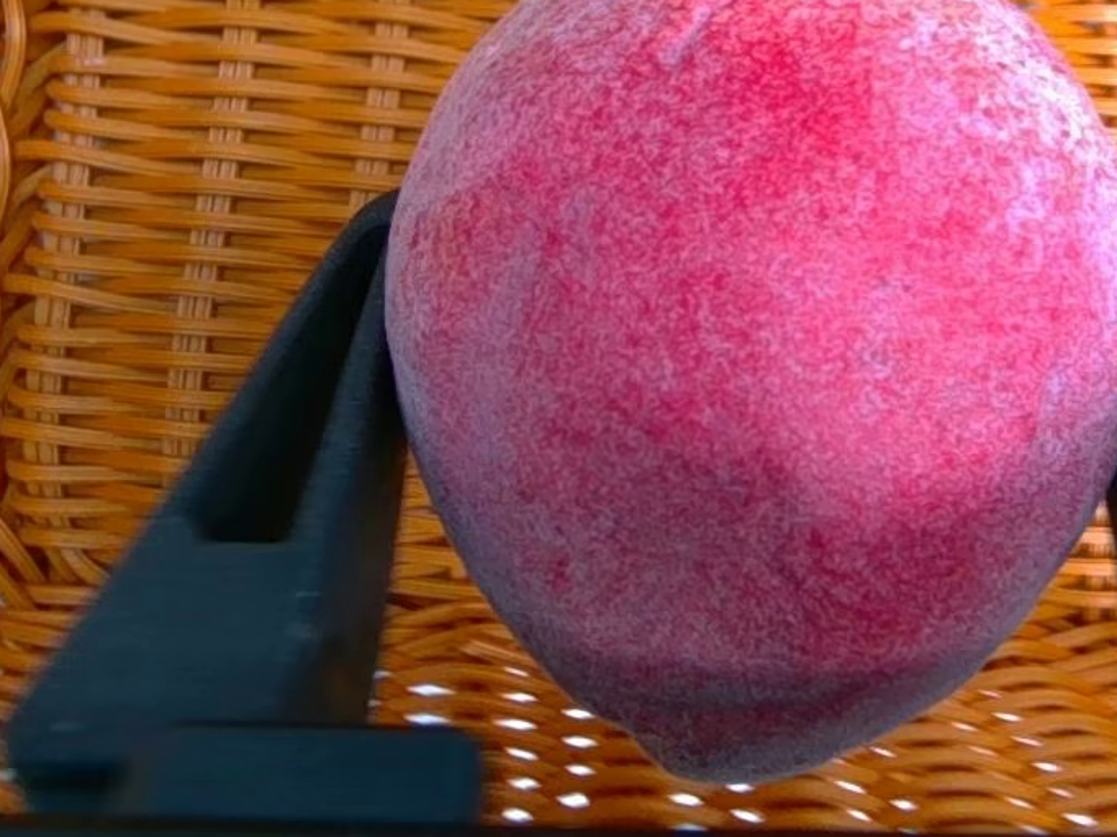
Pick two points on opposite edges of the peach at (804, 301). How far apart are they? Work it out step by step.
Real span ≈ 6.5 cm
Edge pixels: (447, 525), (1097, 119)
Apparent span = √((1097 − 447)² + (525 − 119)²) = 766 px
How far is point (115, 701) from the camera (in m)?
0.067
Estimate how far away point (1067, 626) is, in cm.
20.1
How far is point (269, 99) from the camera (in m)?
0.187
